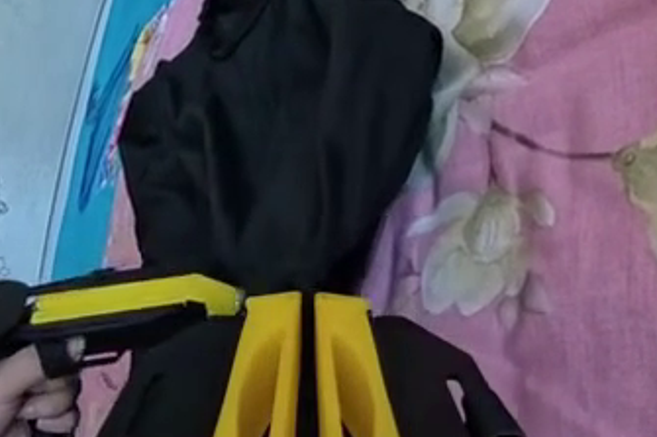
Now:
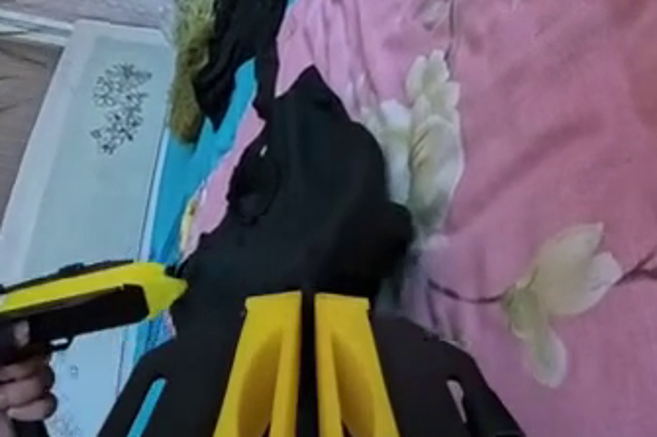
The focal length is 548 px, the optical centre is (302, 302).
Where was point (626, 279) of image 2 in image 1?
out of view
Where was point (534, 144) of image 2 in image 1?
out of view
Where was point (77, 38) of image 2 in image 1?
out of view
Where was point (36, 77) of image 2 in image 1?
out of view
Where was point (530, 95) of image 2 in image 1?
out of view
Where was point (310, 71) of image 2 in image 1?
out of view
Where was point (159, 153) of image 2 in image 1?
out of view
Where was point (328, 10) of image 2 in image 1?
out of view
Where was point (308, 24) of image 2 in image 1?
out of view
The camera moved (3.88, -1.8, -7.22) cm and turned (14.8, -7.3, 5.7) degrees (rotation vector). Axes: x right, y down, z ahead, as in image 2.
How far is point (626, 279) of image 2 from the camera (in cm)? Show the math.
In image 1: out of view, so can't triangulate
Estimated depth: about 17.7 cm
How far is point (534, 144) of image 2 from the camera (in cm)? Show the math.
In image 1: out of view, so can't triangulate
Estimated depth: about 24.0 cm
